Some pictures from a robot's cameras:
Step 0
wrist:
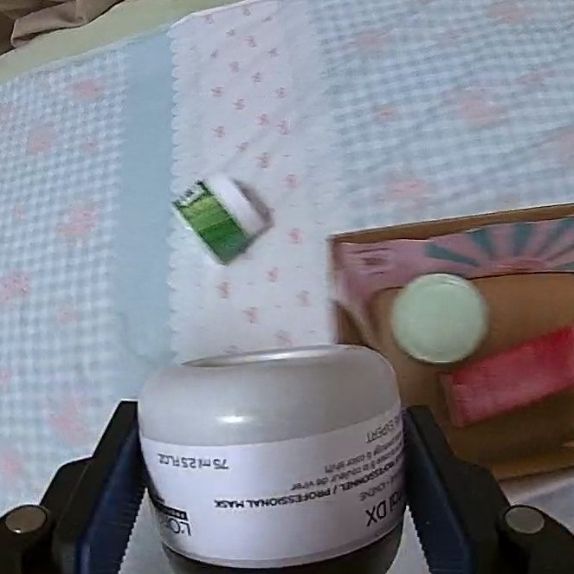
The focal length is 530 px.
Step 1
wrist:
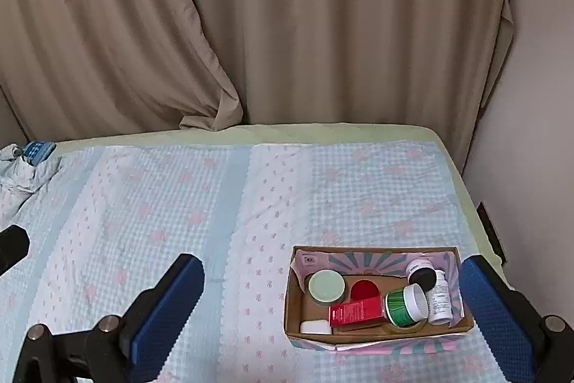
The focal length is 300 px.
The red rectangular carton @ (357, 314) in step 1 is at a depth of 479 millimeters.
